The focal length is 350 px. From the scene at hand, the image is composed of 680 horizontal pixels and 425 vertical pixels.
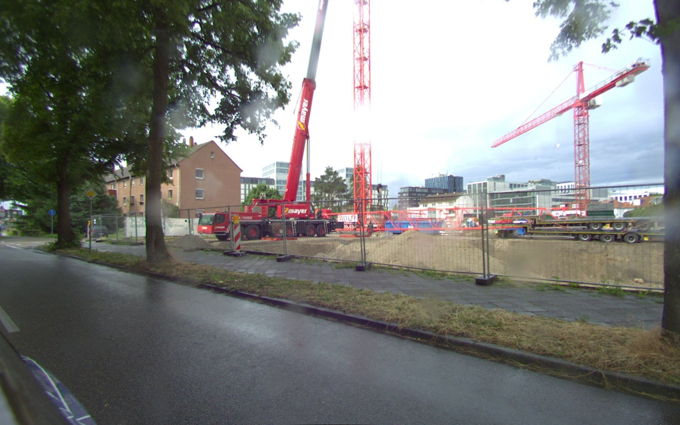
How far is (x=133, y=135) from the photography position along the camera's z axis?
65.2 ft

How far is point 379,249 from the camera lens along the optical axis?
2472 cm

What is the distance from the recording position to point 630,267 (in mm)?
23752

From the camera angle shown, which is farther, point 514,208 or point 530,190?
point 514,208

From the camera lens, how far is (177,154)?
80.4 ft

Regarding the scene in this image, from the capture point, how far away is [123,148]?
2026 centimetres

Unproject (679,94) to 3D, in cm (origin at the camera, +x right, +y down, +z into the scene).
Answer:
(340, -112, 349)

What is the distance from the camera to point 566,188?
685 cm

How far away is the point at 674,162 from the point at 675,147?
0.15 m

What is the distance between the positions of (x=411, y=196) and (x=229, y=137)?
24.3ft

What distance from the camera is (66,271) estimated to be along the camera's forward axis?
11.2 metres

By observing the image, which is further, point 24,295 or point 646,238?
point 646,238

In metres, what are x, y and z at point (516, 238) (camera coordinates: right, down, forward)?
(17.01, 2.44, 33.10)

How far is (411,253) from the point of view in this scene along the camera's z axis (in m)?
21.6

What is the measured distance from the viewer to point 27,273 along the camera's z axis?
10756mm

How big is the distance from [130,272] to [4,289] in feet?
10.4

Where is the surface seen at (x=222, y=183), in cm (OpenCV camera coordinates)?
(-1624, -390, 5140)

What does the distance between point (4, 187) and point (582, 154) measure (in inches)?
4012

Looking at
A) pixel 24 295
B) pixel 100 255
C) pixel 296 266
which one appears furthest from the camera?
pixel 100 255

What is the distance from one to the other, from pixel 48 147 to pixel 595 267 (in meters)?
36.2

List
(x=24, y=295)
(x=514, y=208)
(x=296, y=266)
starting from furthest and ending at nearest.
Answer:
(x=514, y=208) → (x=296, y=266) → (x=24, y=295)

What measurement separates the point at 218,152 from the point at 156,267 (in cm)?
4284
